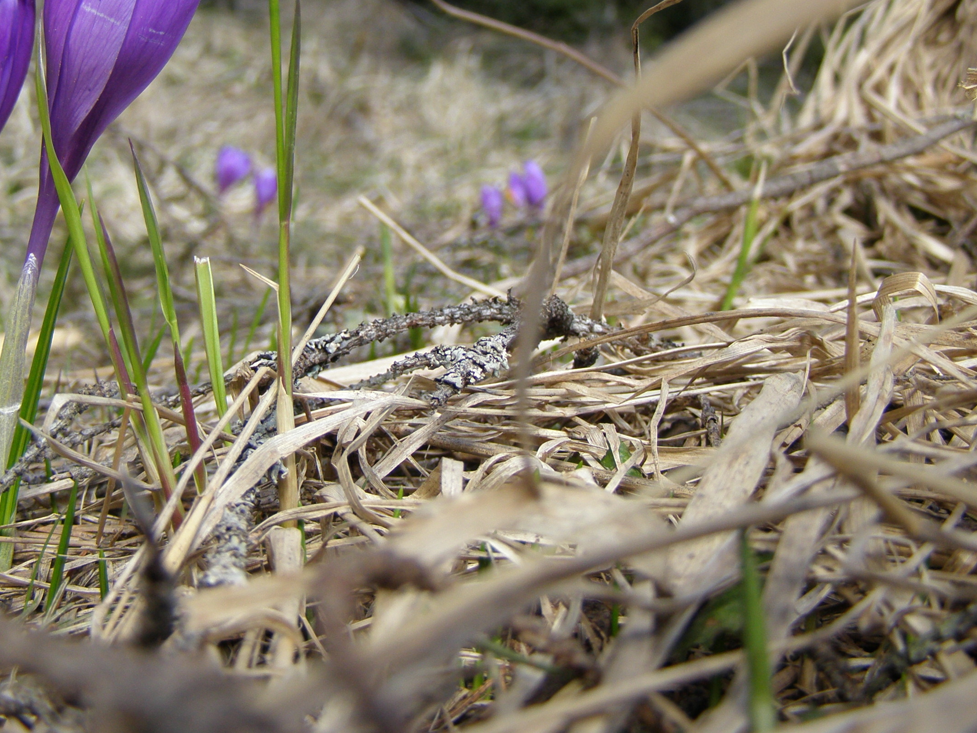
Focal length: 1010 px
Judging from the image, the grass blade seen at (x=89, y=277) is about 6.2 cm long.
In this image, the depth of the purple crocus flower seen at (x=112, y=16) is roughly 13.5 cm.
